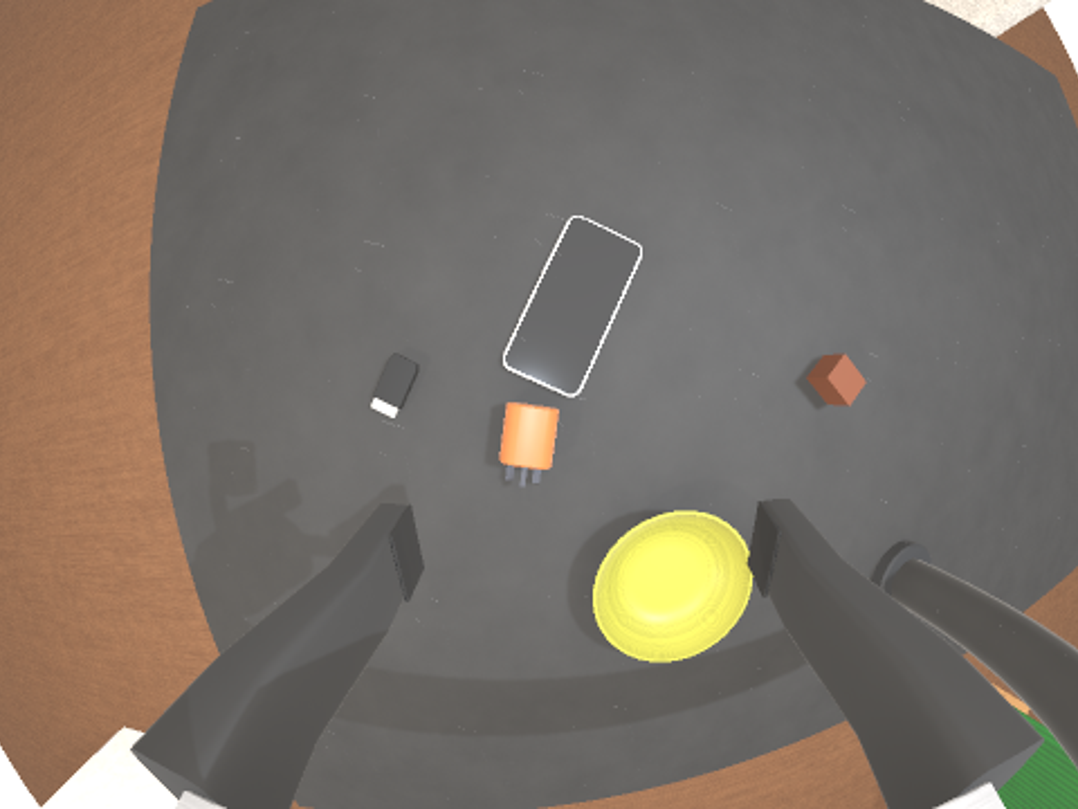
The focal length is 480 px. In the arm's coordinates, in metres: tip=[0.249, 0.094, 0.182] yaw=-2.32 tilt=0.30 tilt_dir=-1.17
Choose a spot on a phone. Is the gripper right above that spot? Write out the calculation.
Phone: at (573, 306)
Going straight down, the gripper lands at: (543, 436)
Offset right in the picture: about 0.028 m
Offset up in the picture: about 0.104 m
Picture right, in the arm's axes = (cos(yaw), sin(yaw)) = (cos(-2.32), sin(-2.32)) = (-0.681, -0.732)
Picture up, in the arm's axes = (-sin(yaw), cos(yaw)) = (0.732, -0.681)
Move = offset right * picture right + offset up * picture up = 0.028 * (-0.681, -0.732) + 0.104 * (0.732, -0.681) = (0.057, -0.091) m
Target = tip + move = (0.249, 0.094) + (0.057, -0.091) = (0.306, 0.003) m
Distance to move = sqrt(0.057^2 + (-0.091)^2) = 0.107 m
Lined up (within 0.02 m)? 0.107 >= 0.02, so no
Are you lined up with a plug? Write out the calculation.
Plug: at (528, 439)
Going straight down, the gripper lands at: (543, 436)
Offset right in the picture: about -0.011 m
Offset up in the picture: about -0.002 m
Picture right, in the arm's axes = (cos(yaw), sin(yaw)) = (cos(-2.32), sin(-2.32)) = (-0.681, -0.732)
Picture up, in the arm's axes = (-sin(yaw), cos(yaw)) = (0.732, -0.681)
Move = offset right * picture right + offset up * picture up = -0.011 * (-0.681, -0.732) + (-0.002) * (0.732, -0.681) = (0.006, 0.009) m
Target = tip + move = (0.249, 0.094) + (0.006, 0.009) = (0.255, 0.103) m
Distance to move = sqrt(0.006^2 + 0.009^2) = 0.011 m
Lined up (within 0.02 m)? 0.011 < 0.02, so yes
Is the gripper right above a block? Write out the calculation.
Block: at (836, 380)
Going straight down, the gripper lands at: (543, 436)
Offset right in the picture: about 0.265 m
Offset up in the picture: about 0.041 m
Picture right, in the arm's axes = (cos(yaw), sin(yaw)) = (cos(-2.32), sin(-2.32)) = (-0.681, -0.732)
Picture up, in the arm's axes = (-sin(yaw), cos(yaw)) = (0.732, -0.681)
Move = offset right * picture right + offset up * picture up = 0.265 * (-0.681, -0.732) + 0.041 * (0.732, -0.681) = (-0.150, -0.222) m
Target = tip + move = (0.249, 0.094) + (-0.150, -0.222) = (0.099, -0.128) m
Distance to move = sqrt((-0.150)^2 + (-0.222)^2) = 0.268 m
Lined up (within 0.02 m)? 0.268 >= 0.02, so no
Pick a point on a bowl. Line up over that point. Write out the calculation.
Bowl: at (672, 587)
Going straight down, the gripper lands at: (543, 436)
Offset right in the picture: about 0.116 m
Offset up in the picture: about -0.149 m
Picture right, in the arm's axes = (cos(yaw), sin(yaw)) = (cos(-2.32), sin(-2.32)) = (-0.681, -0.732)
Picture up, in the arm's axes = (-sin(yaw), cos(yaw)) = (0.732, -0.681)
Move = offset right * picture right + offset up * picture up = 0.116 * (-0.681, -0.732) + (-0.149) * (0.732, -0.681) = (-0.188, 0.017) m
Target = tip + move = (0.249, 0.094) + (-0.188, 0.017) = (0.061, 0.111) m
Distance to move = sqrt((-0.188)^2 + 0.017^2) = 0.189 m
Lined up already (within 0.02 m)? 0.189 >= 0.02, so no
